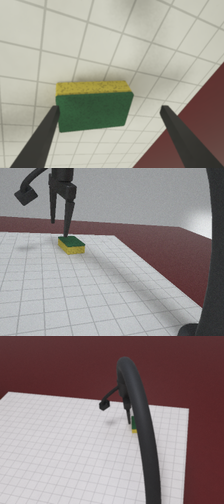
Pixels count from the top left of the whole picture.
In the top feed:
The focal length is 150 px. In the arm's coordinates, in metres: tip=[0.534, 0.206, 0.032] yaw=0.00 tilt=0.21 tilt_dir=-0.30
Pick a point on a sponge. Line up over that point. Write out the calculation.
Sponge: pixel (92, 105)
Spot straight below the gripper: (96, 71)
Offset right in the picture ≈ -0.010 m
Offset up in the picture ≈ -0.023 m
Picture right, in the arm's axes = (cos(yaw), sin(yaw)) = (cos(0.00), sin(0.00)) = (1.000, 0.000)
Picture up, in the arm's axes = (-sin(yaw), cos(yaw)) = (0.000, 1.000)
Move = offset right * picture right + offset up * picture up = -0.010 * (1.000, 0.000) + (-0.023) * (0.000, 1.000) = (-0.010, -0.023) m
Goal = tip + move = (0.534, 0.206) + (-0.010, -0.023) = (0.524, 0.183) m
Distance to move = sqrt((-0.010)^2 + (-0.023)^2) = 0.025 m
Lined up already (within 0.02 m)? 0.025 >= 0.02, so no
